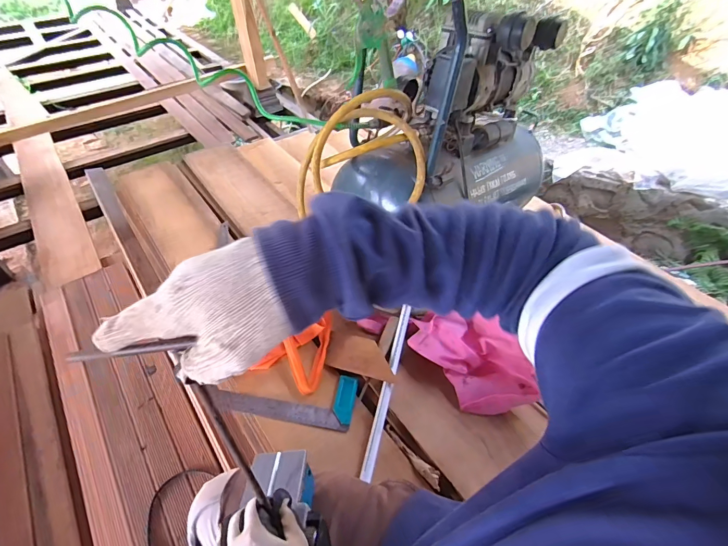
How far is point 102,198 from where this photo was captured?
162.2 cm

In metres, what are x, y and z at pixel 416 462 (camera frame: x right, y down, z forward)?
(0.097, 0.348, 0.689)

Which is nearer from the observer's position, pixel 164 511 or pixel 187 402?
pixel 164 511

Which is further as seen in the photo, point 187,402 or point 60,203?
point 60,203

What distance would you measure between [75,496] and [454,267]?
3.764 ft

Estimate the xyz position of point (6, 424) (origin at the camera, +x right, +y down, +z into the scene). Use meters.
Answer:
(-0.979, 0.415, 1.028)

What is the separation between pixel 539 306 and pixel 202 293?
23.8cm

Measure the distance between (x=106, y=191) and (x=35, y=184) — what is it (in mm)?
629

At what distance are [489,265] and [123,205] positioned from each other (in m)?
1.396

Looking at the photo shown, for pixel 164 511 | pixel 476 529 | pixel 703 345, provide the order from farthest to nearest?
pixel 164 511, pixel 476 529, pixel 703 345

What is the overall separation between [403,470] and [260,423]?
29.0 cm

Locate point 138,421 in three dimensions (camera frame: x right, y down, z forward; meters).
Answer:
(-0.607, 0.401, 1.011)

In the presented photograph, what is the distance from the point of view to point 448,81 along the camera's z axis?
599 mm

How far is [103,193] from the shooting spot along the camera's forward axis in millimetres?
1633

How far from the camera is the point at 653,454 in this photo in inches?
7.15

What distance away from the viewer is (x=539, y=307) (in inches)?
11.13

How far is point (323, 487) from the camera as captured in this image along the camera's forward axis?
0.531m

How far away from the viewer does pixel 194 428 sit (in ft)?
3.282

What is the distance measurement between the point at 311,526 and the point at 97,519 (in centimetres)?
78.2

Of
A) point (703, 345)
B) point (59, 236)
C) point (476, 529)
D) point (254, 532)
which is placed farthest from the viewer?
point (59, 236)

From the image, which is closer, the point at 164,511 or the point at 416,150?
the point at 416,150

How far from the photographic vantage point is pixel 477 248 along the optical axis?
28.0 centimetres

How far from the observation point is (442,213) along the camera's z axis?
289 millimetres
